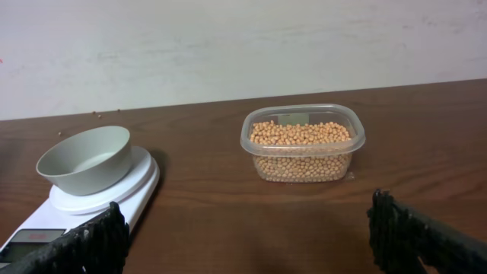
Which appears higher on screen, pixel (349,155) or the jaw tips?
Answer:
pixel (349,155)
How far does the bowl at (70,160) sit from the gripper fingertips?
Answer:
37.2 centimeters
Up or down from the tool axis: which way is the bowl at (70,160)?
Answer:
down
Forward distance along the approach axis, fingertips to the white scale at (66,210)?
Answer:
16.9 centimeters
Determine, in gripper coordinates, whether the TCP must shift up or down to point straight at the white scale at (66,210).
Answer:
down
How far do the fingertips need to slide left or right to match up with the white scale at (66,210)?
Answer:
left by 22.2 centimeters
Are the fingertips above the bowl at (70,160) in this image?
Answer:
no
